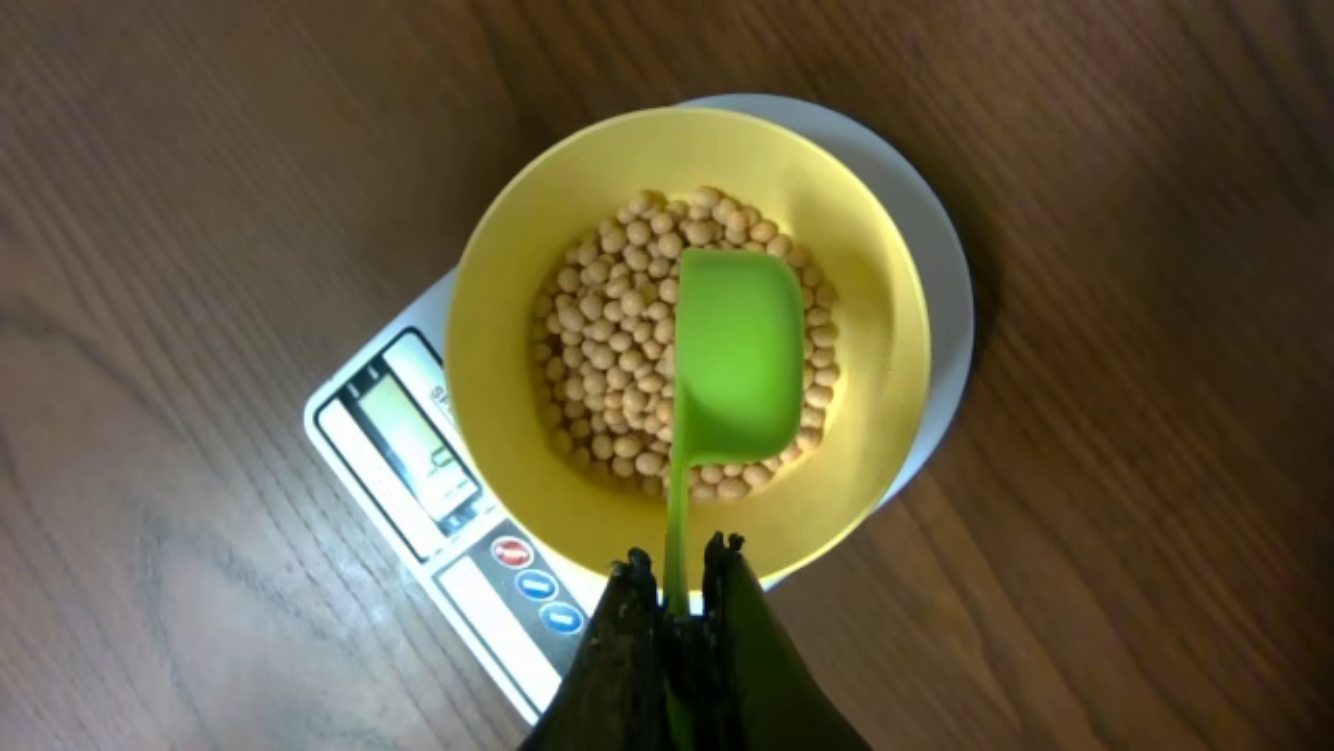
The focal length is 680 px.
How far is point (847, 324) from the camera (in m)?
0.20
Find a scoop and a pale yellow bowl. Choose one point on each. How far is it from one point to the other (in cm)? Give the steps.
Scoop: at (738, 299), depth ≈ 11.9 cm
Pale yellow bowl: at (663, 149), depth ≈ 17.7 cm
Gap in the image plane ≈ 4.7 cm
Depth gap = 17.7 - 11.9 = 5.8 cm
Straight-line distance = √(gap in the image plane² + depth gap²) = √(4.7² + 5.8²) = 7.5 cm
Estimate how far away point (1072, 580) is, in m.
0.24
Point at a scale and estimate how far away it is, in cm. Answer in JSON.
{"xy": [511, 593], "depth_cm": 23.8}
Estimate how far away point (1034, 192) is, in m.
0.24
